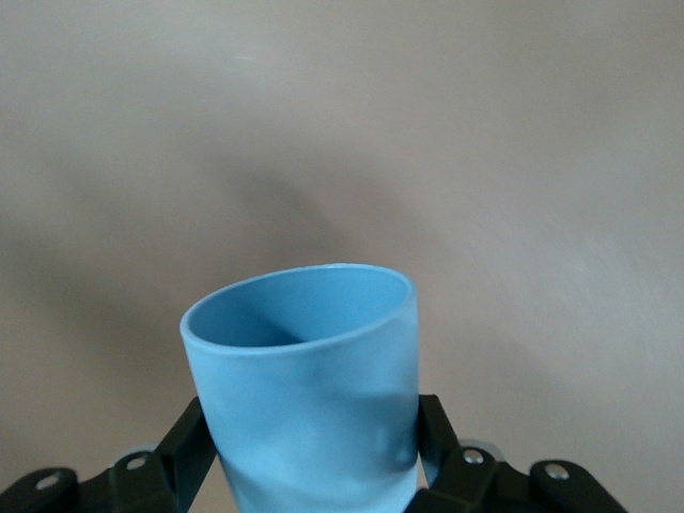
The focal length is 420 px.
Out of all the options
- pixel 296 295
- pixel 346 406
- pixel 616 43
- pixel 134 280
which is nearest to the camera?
pixel 346 406

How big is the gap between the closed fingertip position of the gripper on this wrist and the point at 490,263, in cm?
18.7

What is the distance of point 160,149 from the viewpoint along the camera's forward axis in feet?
1.131

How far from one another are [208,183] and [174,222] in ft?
0.152

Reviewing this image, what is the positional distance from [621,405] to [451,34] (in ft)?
0.949

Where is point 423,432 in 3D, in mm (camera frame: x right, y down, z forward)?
(27, 60, 141)

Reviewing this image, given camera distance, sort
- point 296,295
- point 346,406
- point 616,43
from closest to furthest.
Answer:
point 346,406
point 296,295
point 616,43

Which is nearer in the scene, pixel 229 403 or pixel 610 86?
pixel 229 403

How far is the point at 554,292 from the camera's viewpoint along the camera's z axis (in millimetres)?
293

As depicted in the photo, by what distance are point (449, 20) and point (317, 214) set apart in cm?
16.7

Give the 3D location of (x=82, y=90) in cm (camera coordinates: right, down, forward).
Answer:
(-22.7, -14.5, 35.5)

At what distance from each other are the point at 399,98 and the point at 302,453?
0.853 ft

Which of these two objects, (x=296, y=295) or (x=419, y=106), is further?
(x=419, y=106)

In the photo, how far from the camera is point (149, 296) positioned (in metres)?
0.361

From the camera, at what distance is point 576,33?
274 mm

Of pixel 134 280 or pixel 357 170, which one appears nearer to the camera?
pixel 357 170

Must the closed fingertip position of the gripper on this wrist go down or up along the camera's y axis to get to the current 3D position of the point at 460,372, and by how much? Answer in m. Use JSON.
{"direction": "down", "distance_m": 0.027}

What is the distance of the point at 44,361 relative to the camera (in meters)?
0.392

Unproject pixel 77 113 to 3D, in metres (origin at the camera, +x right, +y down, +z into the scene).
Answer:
(-0.234, -0.126, 0.358)

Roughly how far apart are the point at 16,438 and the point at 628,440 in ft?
1.784

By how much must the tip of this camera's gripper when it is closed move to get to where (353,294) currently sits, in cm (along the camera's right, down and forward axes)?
(1.4, -4.5, 0.6)

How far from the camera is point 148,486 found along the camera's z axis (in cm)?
9.8

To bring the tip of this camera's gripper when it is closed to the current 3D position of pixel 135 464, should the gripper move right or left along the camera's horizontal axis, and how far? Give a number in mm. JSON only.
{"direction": "left", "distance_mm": 44}

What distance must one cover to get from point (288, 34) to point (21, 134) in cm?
26.3

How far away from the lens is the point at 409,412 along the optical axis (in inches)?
5.06

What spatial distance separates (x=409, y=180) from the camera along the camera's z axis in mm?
306

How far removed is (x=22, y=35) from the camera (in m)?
0.360
